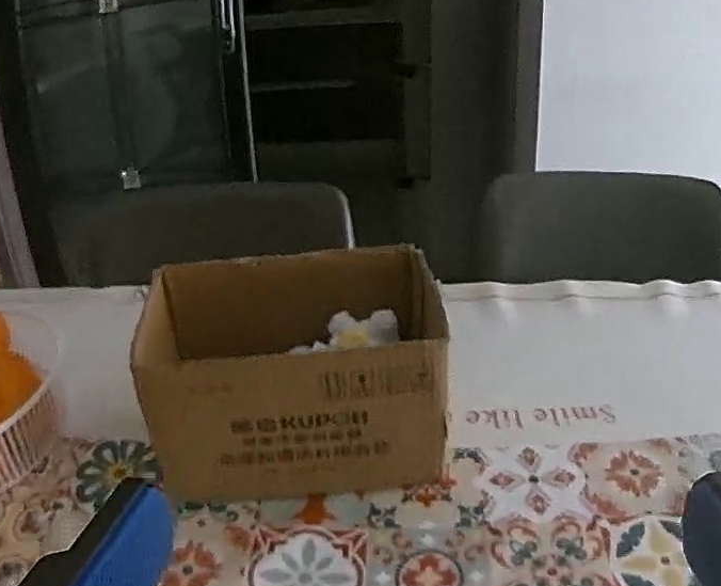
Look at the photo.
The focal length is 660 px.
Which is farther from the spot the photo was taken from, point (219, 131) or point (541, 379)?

point (219, 131)

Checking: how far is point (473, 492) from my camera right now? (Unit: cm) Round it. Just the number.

52

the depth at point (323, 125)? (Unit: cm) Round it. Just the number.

306

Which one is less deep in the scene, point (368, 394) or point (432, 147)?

point (368, 394)

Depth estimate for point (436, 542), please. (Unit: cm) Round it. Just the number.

48

